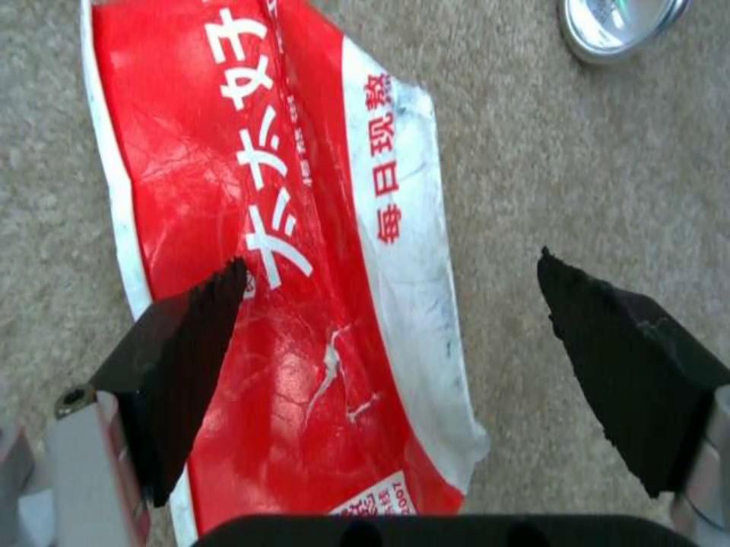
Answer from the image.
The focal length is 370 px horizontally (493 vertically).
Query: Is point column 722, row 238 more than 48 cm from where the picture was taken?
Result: no
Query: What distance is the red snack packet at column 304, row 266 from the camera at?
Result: 13 cm
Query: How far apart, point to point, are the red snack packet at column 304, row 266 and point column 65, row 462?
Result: 8 cm
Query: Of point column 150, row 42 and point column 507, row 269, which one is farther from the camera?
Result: point column 507, row 269
